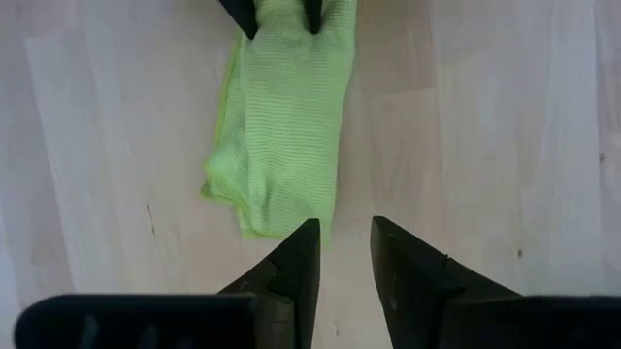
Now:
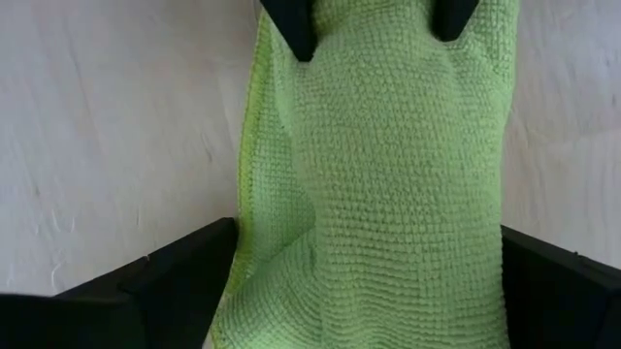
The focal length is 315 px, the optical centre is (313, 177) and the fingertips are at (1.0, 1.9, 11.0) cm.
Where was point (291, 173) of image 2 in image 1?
[242, 102]
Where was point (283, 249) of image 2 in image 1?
[234, 129]
